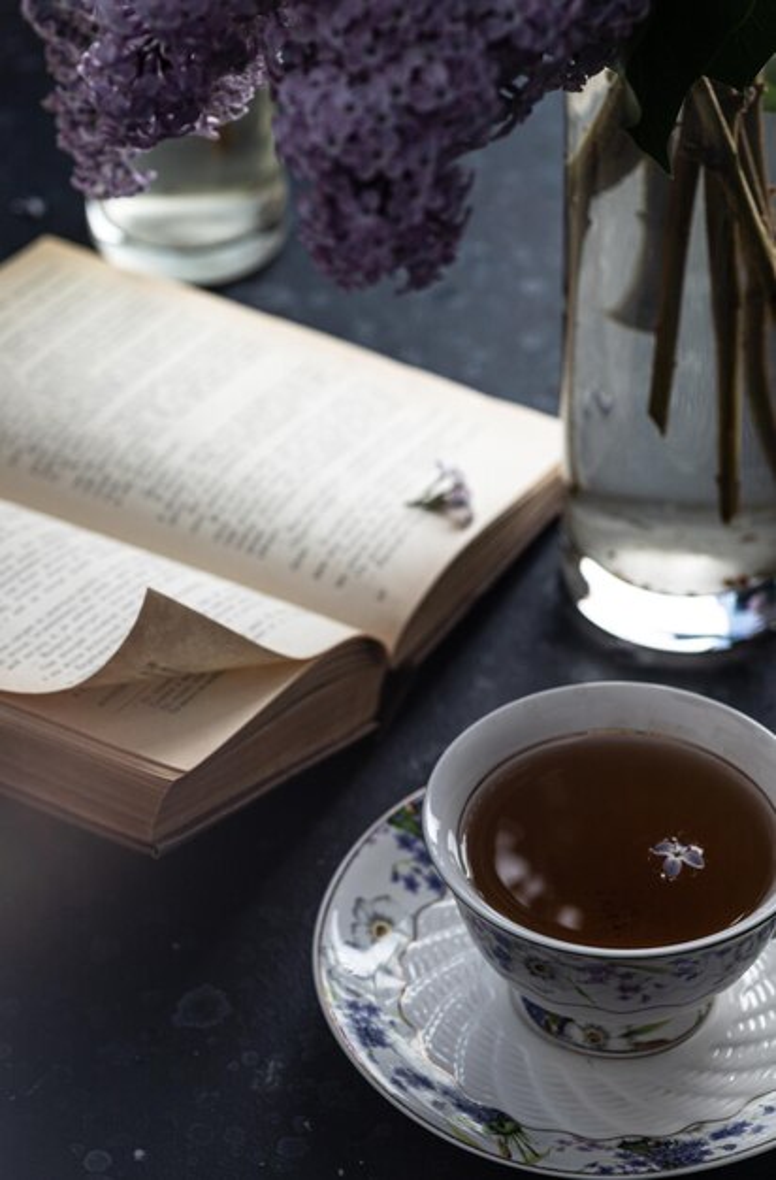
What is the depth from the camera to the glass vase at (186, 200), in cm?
118.4
